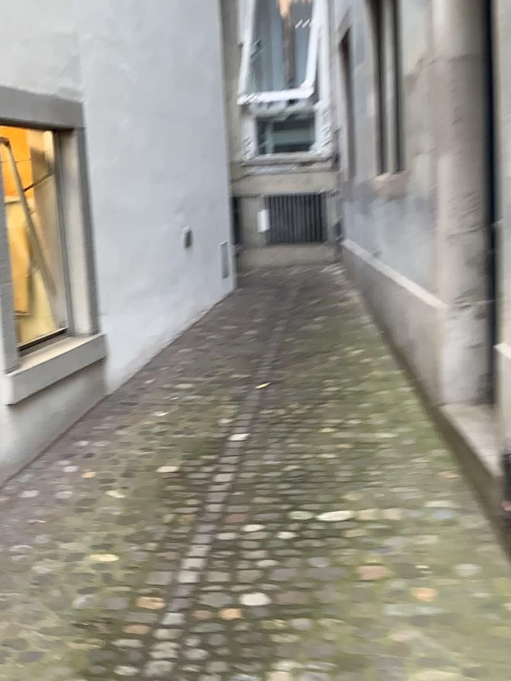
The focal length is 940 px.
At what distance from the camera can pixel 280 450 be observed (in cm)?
447

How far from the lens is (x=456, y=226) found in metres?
4.09

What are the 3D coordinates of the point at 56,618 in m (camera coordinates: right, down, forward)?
(-0.65, 0.91, 3.07)

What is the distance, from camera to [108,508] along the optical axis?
12.7 feet

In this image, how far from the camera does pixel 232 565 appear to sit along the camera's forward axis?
337 cm

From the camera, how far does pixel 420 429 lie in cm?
464

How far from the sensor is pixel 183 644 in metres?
2.89

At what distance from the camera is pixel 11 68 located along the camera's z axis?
171 inches

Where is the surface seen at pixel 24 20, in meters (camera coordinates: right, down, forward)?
(-1.14, -1.58, 4.52)

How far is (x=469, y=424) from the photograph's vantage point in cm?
379

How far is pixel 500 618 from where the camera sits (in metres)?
2.95

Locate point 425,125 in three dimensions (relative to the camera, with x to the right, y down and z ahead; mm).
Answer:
(806, -1021, 4462)

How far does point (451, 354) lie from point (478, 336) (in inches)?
14.5

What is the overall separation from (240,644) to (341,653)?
0.31 m
